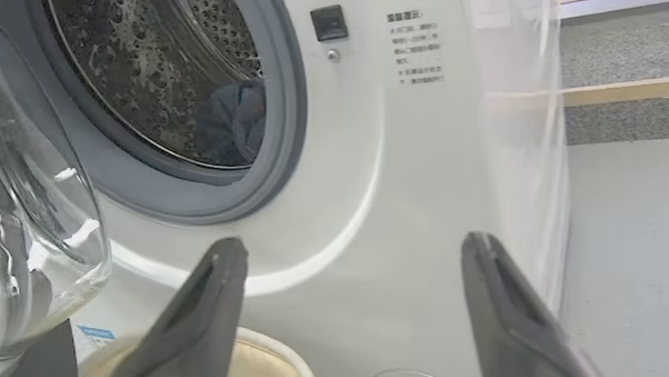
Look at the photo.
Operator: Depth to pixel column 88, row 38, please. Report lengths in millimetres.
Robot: 643 mm from the camera.
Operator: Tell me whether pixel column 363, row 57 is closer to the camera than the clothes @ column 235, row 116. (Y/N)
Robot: Y
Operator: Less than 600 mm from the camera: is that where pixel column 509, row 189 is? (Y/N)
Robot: Y
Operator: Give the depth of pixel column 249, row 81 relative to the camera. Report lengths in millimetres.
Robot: Its depth is about 755 mm.
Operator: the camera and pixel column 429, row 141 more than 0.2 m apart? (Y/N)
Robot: Y
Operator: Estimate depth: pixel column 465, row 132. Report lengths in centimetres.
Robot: I'd estimate 37.0 cm.
